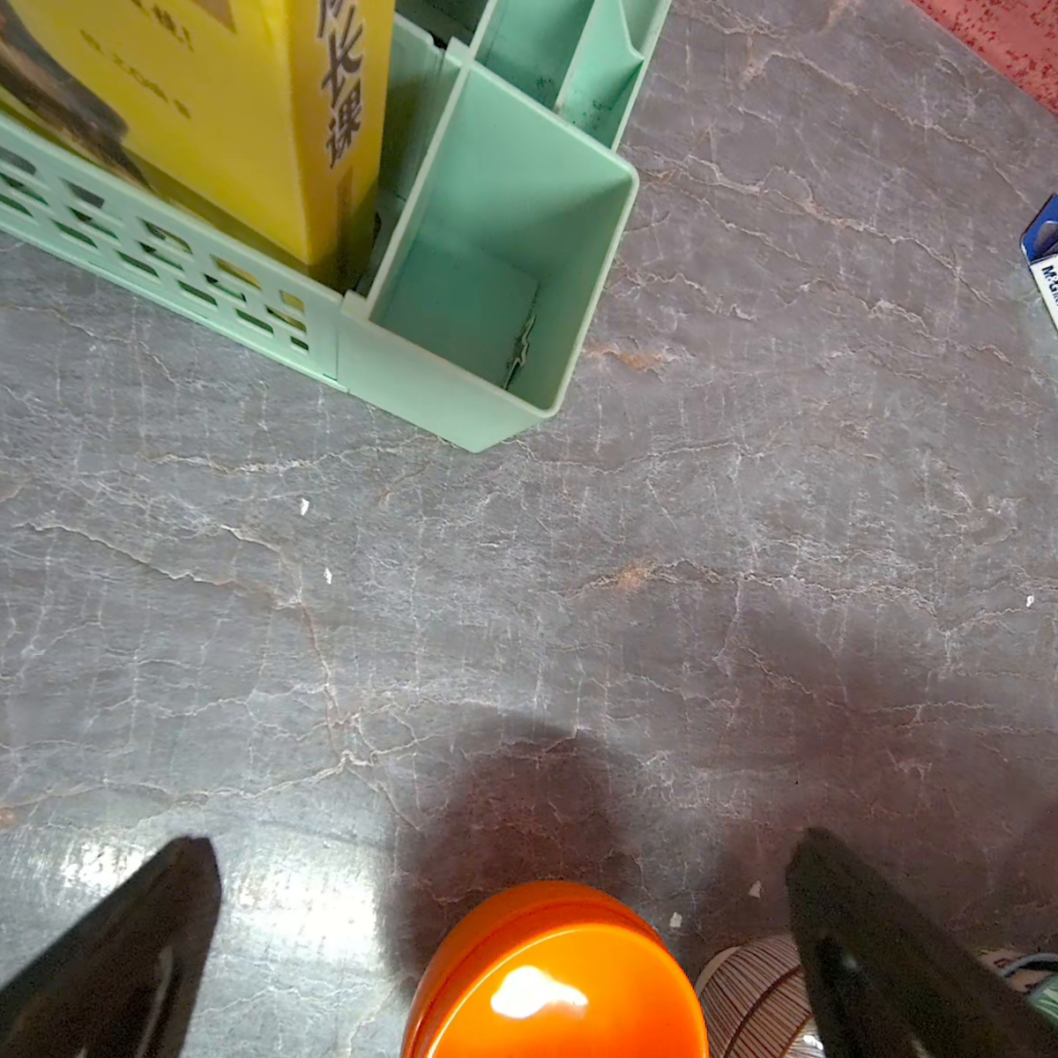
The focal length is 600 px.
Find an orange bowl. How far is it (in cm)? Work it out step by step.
Pixel: (549, 975)
Edges: (426, 970), (681, 970)
Span in the image = 681 - 426 = 255 px
True span ≈ 9.3 cm
Distance = focal length * true span / span in the image = 600 * 9.3 / 255 = 21.9 cm
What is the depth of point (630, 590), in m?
0.29
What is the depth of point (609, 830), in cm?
28.5
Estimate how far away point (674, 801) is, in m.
0.29
